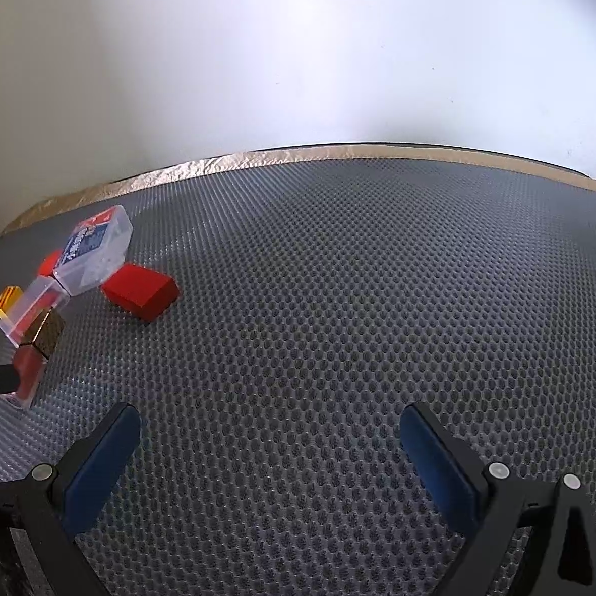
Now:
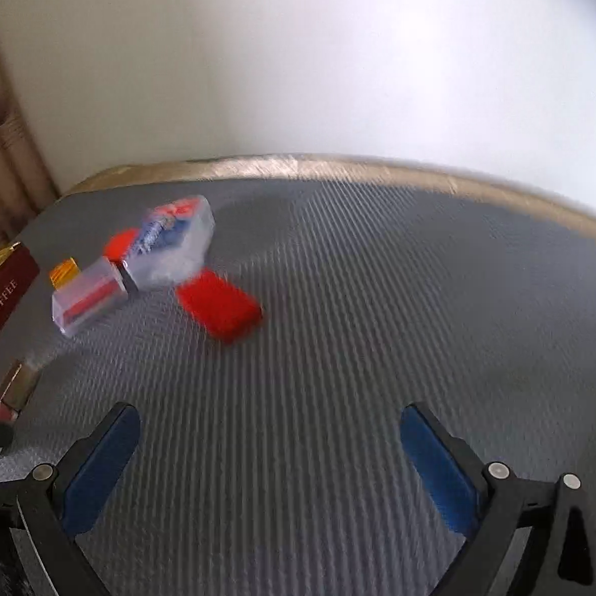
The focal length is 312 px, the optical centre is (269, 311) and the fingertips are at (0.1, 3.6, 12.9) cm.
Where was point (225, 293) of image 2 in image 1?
[144, 277]
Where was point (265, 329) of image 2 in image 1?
[182, 300]
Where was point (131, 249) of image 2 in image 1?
[60, 260]
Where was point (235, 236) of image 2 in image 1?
[150, 233]
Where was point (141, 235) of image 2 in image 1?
[67, 246]
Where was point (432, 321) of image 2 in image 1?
[344, 267]
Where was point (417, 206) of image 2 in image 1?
[313, 173]
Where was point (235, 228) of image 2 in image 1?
[150, 227]
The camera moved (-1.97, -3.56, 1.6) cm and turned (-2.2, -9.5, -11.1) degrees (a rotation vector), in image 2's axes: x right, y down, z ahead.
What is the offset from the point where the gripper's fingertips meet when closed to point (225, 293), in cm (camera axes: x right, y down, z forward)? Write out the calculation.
In image 1: (144, 277)
Lens distortion: too large to triangulate
Estimated depth ≈ 21.7 cm
Right of the camera = (x - centre x) * depth / focal length = (225 - 269) * 21.7 / 312 = -3.1 cm
Down from the camera = (y - centre y) * depth / focal length = (293 - 311) * 21.7 / 312 = -1.3 cm
Offset = (right, down, depth) - fingertips = (-3.1, -1.3, 21.7) - (0.1, 3.6, 12.9) = (-3.2, -4.9, 8.8) cm
Between the fingers? no
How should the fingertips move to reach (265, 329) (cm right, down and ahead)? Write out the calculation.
In image 1: (182, 300)
Lens distortion: small
Corrected for the turn = (182, 300) rotated by (2.2, 9.5, 11.1) degrees = (240, 277)
Parallax in y = 277 - 329 = -52 px
Pixels from centre = 277 - 311 = -34 px
Depth = (focal length * move down - pixels from centre * move ahead) / parallax = (312 * (-3.56) - (-34) * 1.6) / (-52) = (-1110.72 - (-54.4)) / (-52) = -1056.32 / (-52) = 20.3 cm
Right of the camera = (x - centre x) * depth / focal length = (265 - 269) * 20.3 / 312 = -0.3 cm
Down from the camera = (y - centre y) * depth / focal length = (329 - 311) * 20.3 / 312 = 1.2 cm
Offset = (right, down, depth) - fingertips = (-0.3, 1.2, 20.3) - (0.1, 3.6, 12.9) = (-0.4, -2.4, 7.4) cm
Between the fingers? no
